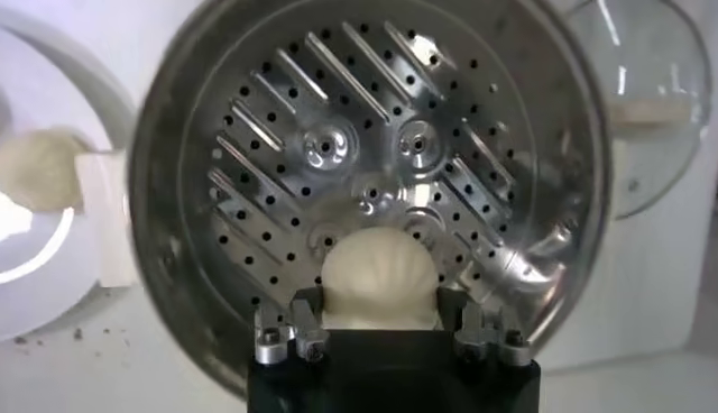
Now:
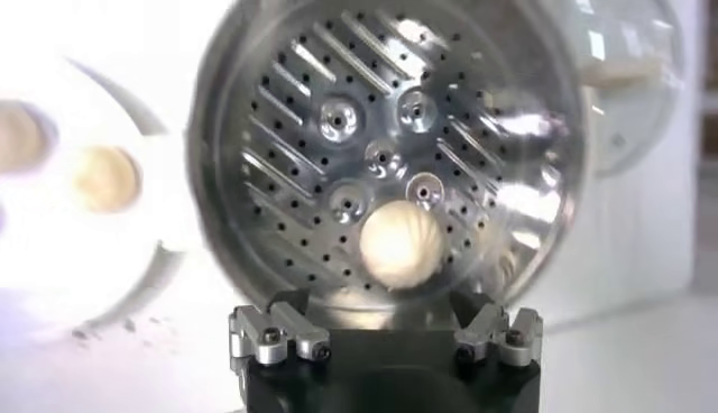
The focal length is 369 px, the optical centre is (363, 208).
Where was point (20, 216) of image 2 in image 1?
out of view
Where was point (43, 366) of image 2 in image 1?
out of view
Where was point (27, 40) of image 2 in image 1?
out of view
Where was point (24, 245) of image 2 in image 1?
out of view
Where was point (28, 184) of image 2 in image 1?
out of view
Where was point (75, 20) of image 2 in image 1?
out of view
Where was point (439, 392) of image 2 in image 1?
on the gripper
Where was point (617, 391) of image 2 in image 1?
out of view
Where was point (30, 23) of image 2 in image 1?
out of view
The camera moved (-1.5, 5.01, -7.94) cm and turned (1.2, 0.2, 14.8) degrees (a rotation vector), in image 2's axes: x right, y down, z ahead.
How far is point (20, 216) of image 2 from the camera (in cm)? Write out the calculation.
Match in image 1: out of view, so can't triangulate
Depth ≈ 42.0 cm
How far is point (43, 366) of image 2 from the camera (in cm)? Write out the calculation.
Match in image 1: out of view, so can't triangulate
Depth ≈ 44.7 cm
